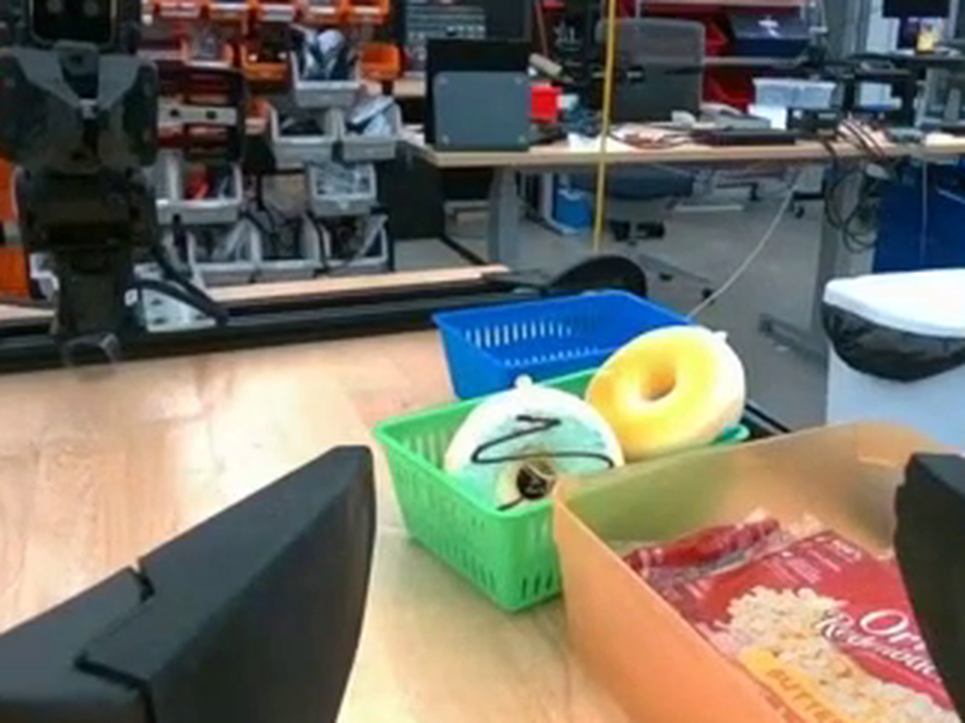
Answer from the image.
State whether the red popcorn packet @ <808, 616> appears left or right of the gripper.
Answer: Right, judging by the image.
State whether the yellow donut @ <667, 386> appears left or right of the gripper.
Answer: Right, judging by the image.
fingertips to the red popcorn packet @ <808, 616>, forward component along the tool axis only?
Answer: Looks like 20.4 centimetres.
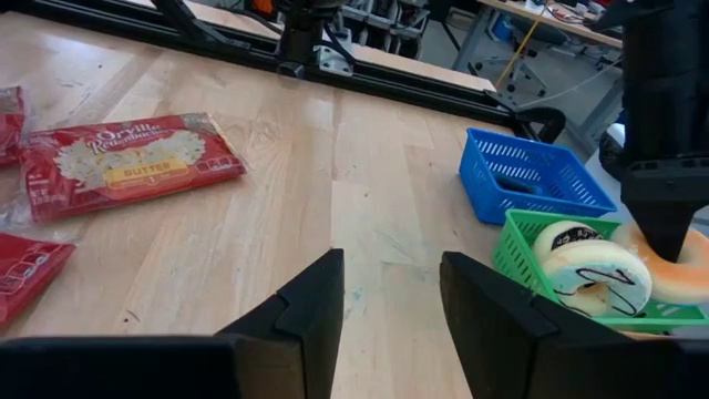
State whether the green basket @ <668, 316> appears left or right of the gripper.
Answer: Right, judging by the image.
State whether the red popcorn packet @ <100, 166> appears left or right of the gripper.
Answer: Left, judging by the image.
fingertips to the donut @ <596, 275>, forward component along the tool axis only?
Answer: Looks like 13.9 centimetres.
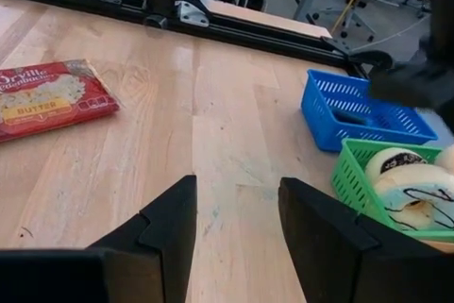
State whether the donut @ <423, 194> appears left or right of the gripper.
Answer: Right, judging by the image.
fingertips to the donut @ <423, 194>, forward component along the tool axis only?
Answer: Looks like 13.6 centimetres.
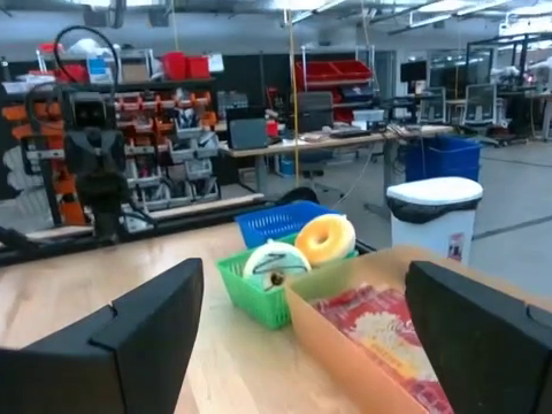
State whether the red popcorn packet @ <368, 312> appears left or right of the gripper.
Answer: Right, judging by the image.
fingertips to the donut @ <327, 236>, forward component along the tool axis only?
Answer: Looks like 34.7 centimetres.
